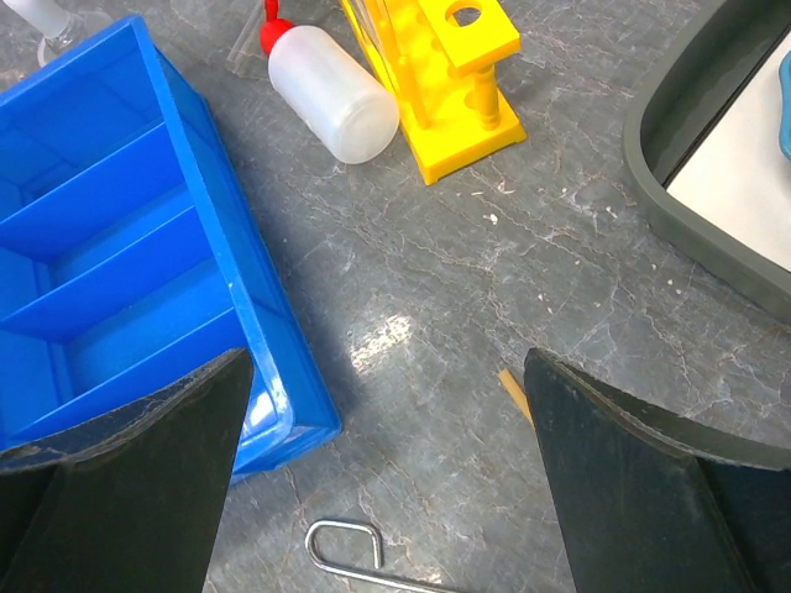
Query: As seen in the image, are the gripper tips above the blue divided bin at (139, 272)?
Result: no
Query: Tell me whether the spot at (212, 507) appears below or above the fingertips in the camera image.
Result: below
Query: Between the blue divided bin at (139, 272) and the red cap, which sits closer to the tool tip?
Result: the blue divided bin
